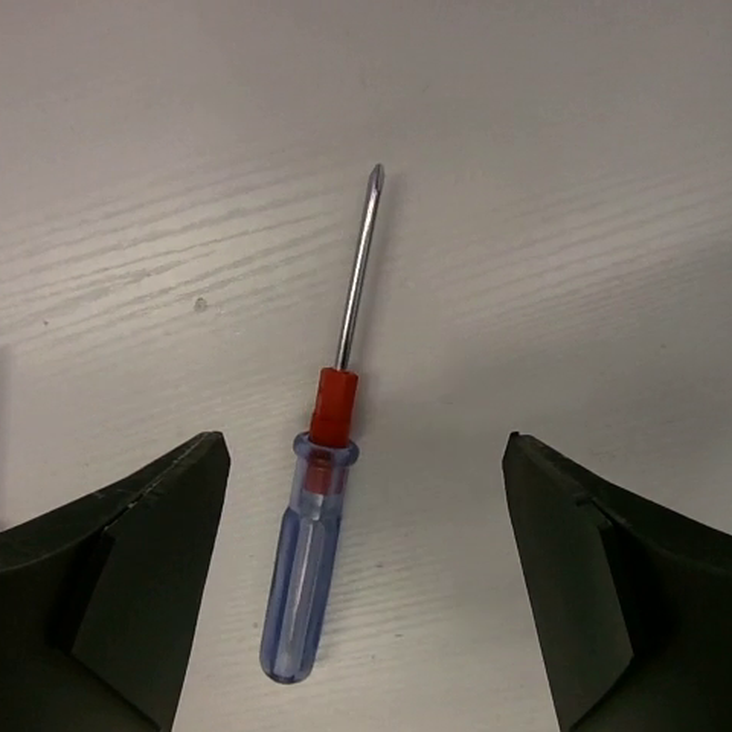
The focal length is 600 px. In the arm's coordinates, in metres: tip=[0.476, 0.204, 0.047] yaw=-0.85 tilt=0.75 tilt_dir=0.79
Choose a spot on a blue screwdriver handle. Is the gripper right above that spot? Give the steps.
Blue screwdriver handle: pixel (311, 519)
Spot straight below the gripper: (373, 413)
Error right in the picture ≈ -0.018 m
Error up in the picture ≈ -0.031 m
Picture right, in the arm's axes = (cos(yaw), sin(yaw)) = (cos(-0.85), sin(-0.85)) = (0.660, -0.751)
Picture up, in the arm's axes = (-sin(yaw), cos(yaw)) = (0.751, 0.660)
Move = error right × picture right + error up × picture up = -0.018 × (0.660, -0.751) + (-0.031) × (0.751, 0.660) = (-0.035, -0.007) m
New position = tip + move = (0.476, 0.204) + (-0.035, -0.007) = (0.441, 0.197) m
Distance to move = √((-0.035)² + (-0.007)²) = 0.036 m
Lined up (within 0.02 m)? 0.036 ≥ 0.02, so no
